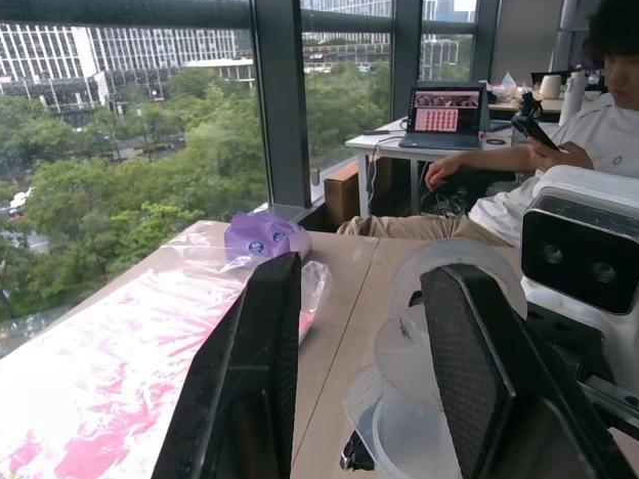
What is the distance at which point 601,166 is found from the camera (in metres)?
0.901

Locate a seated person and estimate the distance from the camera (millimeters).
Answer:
(568,127), 998 millimeters

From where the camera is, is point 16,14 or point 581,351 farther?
point 16,14

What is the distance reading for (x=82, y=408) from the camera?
0.367 meters

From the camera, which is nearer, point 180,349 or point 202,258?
point 180,349

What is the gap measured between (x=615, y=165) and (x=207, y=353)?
1.077 metres

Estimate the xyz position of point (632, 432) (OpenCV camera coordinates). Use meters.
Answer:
(0.100, 0.062, 0.128)

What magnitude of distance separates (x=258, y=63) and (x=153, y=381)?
1327 millimetres

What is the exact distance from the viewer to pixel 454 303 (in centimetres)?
8.0

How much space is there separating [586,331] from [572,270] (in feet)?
0.082

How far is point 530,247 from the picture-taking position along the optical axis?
0.520 feet

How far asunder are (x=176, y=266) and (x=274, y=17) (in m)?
1.124

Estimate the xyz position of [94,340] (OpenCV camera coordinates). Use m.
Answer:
(-0.254, 0.114, 0.458)

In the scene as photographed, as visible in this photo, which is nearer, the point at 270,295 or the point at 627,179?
the point at 270,295

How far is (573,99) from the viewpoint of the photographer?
1.352m

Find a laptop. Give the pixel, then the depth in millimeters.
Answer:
[442,117], 1523 millimeters

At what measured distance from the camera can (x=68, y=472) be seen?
306mm

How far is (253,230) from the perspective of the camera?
629 millimetres

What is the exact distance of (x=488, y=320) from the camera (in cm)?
7.0
